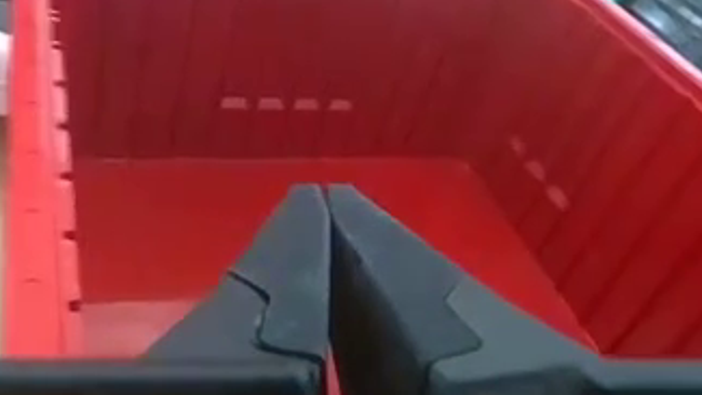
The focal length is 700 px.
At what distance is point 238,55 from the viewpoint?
0.538 meters

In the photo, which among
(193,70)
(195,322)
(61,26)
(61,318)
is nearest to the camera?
(195,322)

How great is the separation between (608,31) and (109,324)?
16.60 inches

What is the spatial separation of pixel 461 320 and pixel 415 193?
586 mm

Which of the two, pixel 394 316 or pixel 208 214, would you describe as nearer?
pixel 394 316

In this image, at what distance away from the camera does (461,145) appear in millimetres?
696

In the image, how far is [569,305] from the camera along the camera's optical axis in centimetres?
60.2

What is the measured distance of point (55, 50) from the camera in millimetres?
333

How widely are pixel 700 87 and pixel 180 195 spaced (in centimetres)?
37.8

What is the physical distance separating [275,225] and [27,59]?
27.4 centimetres

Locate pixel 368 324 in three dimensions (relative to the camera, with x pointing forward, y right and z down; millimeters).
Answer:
(80, 2, 14)

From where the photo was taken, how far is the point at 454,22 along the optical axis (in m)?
0.595

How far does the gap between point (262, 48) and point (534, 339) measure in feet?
1.635

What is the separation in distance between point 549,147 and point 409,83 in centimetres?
12.8

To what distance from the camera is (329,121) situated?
618mm

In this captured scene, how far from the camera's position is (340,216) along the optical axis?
95 millimetres

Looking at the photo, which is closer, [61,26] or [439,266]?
[439,266]

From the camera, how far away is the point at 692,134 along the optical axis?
496 mm

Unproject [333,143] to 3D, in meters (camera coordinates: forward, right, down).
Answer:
(0.637, -0.017, -0.049)

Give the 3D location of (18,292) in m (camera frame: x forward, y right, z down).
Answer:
(0.219, -0.107, 0.031)

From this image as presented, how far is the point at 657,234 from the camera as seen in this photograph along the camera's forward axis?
0.525m

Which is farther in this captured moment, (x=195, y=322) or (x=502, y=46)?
(x=502, y=46)

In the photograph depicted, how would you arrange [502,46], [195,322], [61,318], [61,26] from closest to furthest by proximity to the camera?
[195,322], [61,318], [61,26], [502,46]
